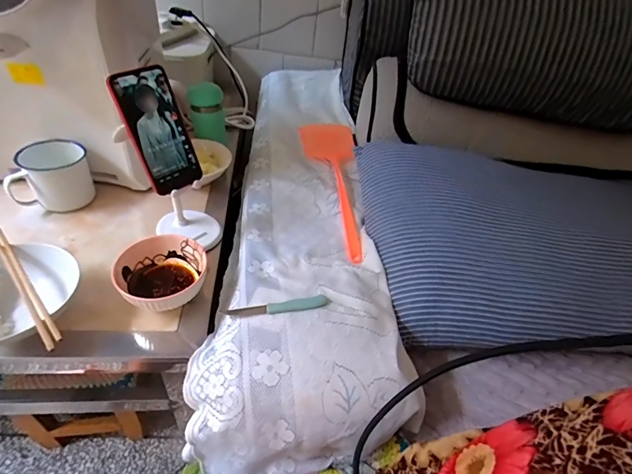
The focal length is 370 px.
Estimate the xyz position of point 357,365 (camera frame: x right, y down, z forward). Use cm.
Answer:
(5.1, 15.6, 44.7)

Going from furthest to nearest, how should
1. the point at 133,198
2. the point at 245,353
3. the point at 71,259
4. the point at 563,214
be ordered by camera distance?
the point at 563,214
the point at 133,198
the point at 71,259
the point at 245,353

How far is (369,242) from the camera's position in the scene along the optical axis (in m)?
0.611

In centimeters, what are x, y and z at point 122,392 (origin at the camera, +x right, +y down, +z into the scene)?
(-33.1, 26.6, 63.0)

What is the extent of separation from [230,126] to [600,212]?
0.865 metres

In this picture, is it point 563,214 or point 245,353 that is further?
point 563,214

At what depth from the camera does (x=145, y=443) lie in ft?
2.791

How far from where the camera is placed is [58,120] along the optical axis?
601 mm

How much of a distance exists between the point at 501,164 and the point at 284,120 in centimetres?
50.9

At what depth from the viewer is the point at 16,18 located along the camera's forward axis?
1.600 ft

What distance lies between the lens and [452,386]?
1.854ft

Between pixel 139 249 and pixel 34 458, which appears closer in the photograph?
pixel 139 249

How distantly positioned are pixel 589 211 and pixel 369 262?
541 mm

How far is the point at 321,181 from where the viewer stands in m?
0.774

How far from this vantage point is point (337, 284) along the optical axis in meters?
0.541

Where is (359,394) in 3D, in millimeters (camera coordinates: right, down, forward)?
(51, 185, 432)

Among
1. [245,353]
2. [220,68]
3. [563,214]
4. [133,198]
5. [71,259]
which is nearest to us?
[245,353]

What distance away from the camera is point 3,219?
0.593m

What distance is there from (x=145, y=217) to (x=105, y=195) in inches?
3.39

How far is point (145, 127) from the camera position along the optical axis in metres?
0.492

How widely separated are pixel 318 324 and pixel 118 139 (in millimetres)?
358

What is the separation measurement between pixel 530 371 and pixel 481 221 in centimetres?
33.3

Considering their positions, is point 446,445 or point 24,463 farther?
point 24,463
